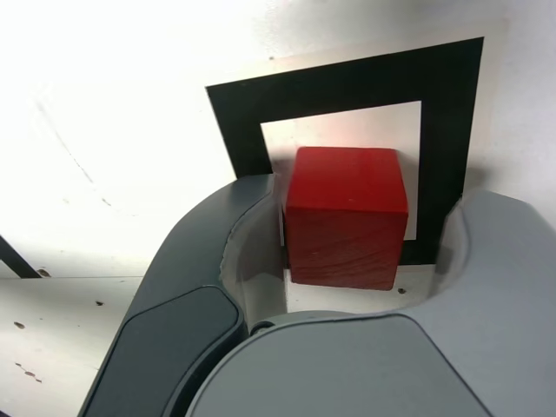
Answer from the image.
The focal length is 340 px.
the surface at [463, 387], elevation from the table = 10.2 centimeters
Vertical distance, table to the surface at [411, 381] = 10.1 centimeters
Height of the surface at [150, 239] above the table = 0.0 centimeters
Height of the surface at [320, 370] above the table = 10.1 centimeters
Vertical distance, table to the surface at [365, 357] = 9.8 centimeters
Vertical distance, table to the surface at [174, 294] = 8.5 centimeters
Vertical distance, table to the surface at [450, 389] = 10.2 centimeters
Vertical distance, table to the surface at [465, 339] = 9.3 centimeters
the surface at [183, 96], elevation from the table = 0.0 centimeters
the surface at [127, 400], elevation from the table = 10.8 centimeters
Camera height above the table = 12.7 centimeters
